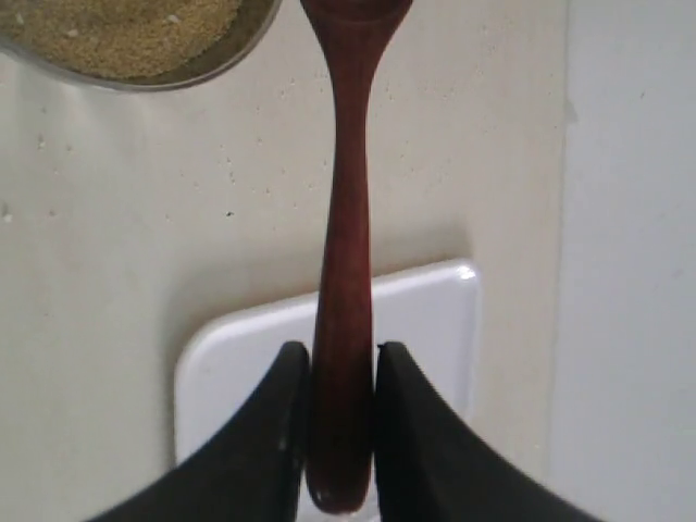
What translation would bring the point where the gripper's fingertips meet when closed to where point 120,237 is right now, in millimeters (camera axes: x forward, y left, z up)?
(146, 111, 32)

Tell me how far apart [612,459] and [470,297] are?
261mm

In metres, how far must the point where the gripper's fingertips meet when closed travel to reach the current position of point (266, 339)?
0.219

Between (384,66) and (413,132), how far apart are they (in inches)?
2.05

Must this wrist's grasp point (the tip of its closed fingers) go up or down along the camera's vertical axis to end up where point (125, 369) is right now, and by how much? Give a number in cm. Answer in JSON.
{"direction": "down", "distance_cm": 3.6}

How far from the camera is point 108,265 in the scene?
0.264 meters

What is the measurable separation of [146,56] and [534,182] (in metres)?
0.374

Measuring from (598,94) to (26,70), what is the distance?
0.436 m

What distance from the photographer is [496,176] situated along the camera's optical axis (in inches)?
17.92

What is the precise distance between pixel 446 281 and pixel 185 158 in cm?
23.7

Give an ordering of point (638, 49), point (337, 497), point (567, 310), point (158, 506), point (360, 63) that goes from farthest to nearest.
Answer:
point (567, 310) → point (638, 49) → point (360, 63) → point (337, 497) → point (158, 506)

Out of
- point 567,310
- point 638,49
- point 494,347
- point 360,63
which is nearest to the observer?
point 360,63

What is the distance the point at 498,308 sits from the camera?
492 millimetres

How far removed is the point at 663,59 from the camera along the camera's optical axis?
1.397 ft

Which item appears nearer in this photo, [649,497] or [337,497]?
[337,497]

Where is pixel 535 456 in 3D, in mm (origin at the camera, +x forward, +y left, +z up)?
(585, -205, -236)

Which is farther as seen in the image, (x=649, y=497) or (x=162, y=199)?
(x=649, y=497)

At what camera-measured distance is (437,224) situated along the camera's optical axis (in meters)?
0.418

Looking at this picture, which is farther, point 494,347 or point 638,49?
point 494,347

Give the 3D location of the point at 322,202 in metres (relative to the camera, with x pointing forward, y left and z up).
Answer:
(0.342, 0.015, 0.022)

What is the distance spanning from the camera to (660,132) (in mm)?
443

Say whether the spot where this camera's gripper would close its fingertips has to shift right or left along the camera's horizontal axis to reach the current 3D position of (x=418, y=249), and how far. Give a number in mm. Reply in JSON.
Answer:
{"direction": "right", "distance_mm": 56}

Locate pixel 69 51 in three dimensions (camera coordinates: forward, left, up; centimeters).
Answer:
(20.1, 10.3, 6.9)

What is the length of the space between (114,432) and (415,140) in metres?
0.263

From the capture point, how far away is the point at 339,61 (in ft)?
0.410

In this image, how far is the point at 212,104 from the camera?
28.5 cm

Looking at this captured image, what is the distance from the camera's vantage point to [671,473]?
0.502m
